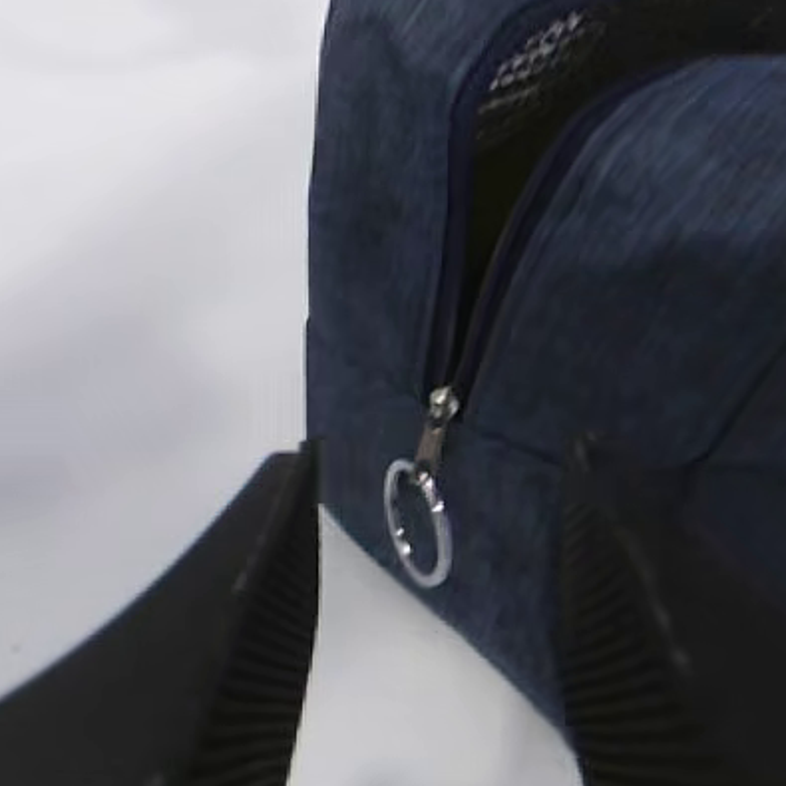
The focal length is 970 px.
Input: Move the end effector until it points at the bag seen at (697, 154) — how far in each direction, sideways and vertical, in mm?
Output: Shift 47mm to the right and 28mm up.
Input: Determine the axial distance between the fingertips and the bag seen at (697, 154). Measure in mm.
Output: 62mm or so.
